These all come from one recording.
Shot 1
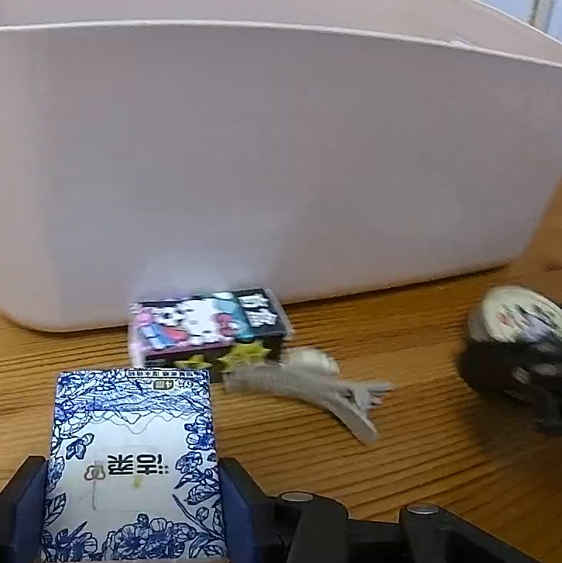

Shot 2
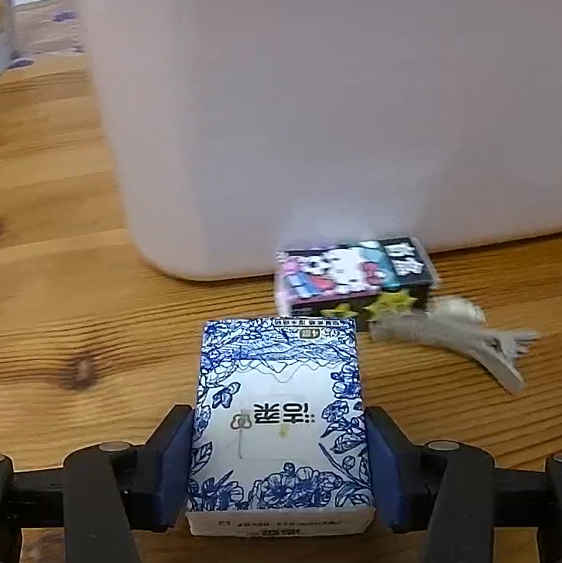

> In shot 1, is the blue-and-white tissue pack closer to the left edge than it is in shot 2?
yes
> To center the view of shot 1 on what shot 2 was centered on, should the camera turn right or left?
left
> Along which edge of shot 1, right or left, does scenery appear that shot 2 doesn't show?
right
